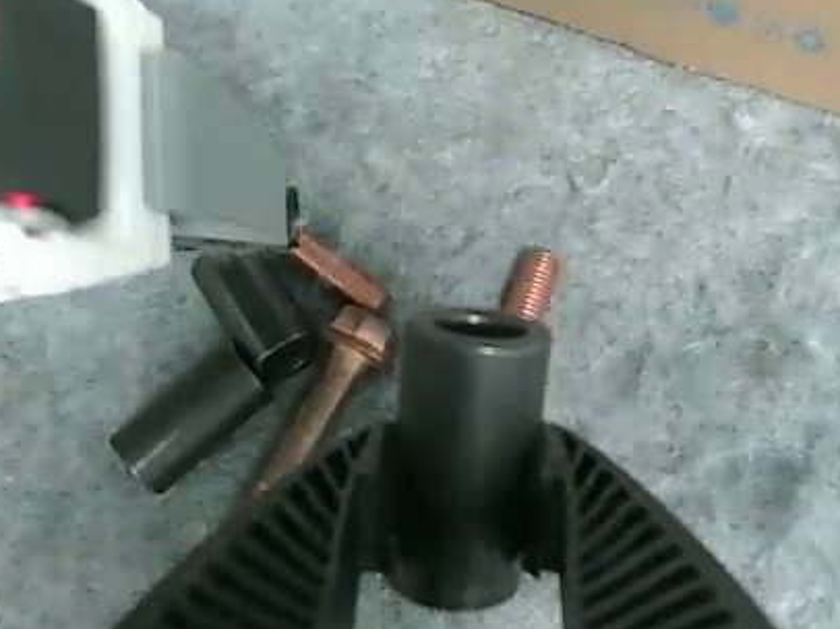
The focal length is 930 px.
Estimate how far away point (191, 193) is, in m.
0.138
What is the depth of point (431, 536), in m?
0.119
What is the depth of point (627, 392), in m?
0.218
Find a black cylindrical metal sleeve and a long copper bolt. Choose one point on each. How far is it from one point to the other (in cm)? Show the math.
Black cylindrical metal sleeve: at (464, 439), depth: about 11.6 cm
Long copper bolt: at (528, 296), depth: about 22.3 cm
Gap across the image: about 1.9 cm
Depth gap = 22.3 - 11.6 = 10.7 cm
Total distance = sqrt(gap across the image^2 + depth gap^2) = sqrt(1.9^2 + 10.7^2) = 10.9 cm
